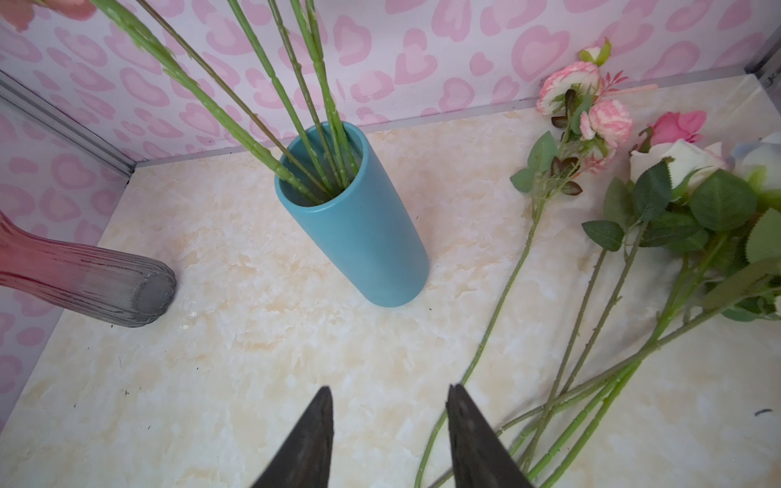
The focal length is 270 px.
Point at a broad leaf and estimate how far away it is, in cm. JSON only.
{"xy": [652, 194], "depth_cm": 28.1}
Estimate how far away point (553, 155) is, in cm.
34.6
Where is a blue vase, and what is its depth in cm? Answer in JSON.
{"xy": [362, 229], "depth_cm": 19.4}
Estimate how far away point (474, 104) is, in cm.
47.0
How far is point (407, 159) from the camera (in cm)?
44.6
